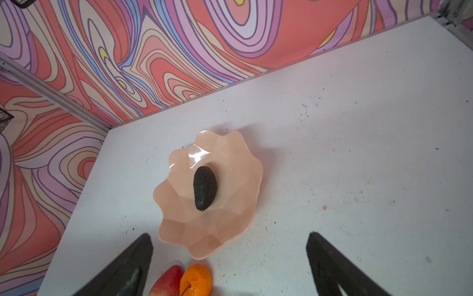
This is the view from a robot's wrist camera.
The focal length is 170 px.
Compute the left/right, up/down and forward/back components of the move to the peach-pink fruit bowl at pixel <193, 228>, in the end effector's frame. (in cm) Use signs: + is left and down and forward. 7.0, 21.0, 17.6
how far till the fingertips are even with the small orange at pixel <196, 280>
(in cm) 9.9
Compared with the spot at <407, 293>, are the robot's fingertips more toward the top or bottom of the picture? Top
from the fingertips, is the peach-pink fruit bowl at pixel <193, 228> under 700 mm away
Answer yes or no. Yes
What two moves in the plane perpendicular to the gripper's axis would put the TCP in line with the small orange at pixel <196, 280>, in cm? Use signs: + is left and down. 5.3, 23.7
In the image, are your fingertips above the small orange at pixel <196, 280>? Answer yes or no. Yes
